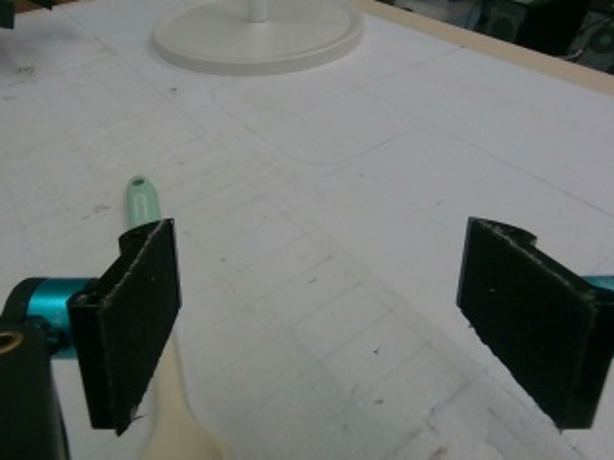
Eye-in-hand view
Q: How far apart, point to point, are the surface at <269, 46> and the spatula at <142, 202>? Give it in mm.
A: Around 208 mm, point to point.
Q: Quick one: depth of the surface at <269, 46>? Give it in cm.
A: 36.1 cm, roughly.
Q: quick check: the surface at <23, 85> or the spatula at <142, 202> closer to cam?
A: The spatula at <142, 202>, it seems.
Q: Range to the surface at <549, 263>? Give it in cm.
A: About 8.1 cm from the camera.
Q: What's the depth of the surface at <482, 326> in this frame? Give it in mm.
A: Approximately 99 mm.
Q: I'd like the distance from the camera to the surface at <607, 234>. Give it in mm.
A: It's about 214 mm away.
